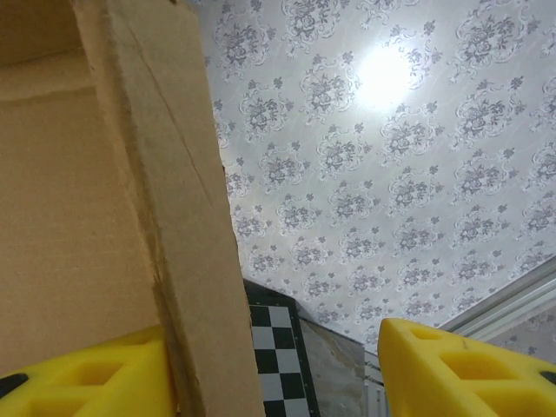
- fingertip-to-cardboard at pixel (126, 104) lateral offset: left 0.030 m
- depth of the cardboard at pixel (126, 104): 0.064 m
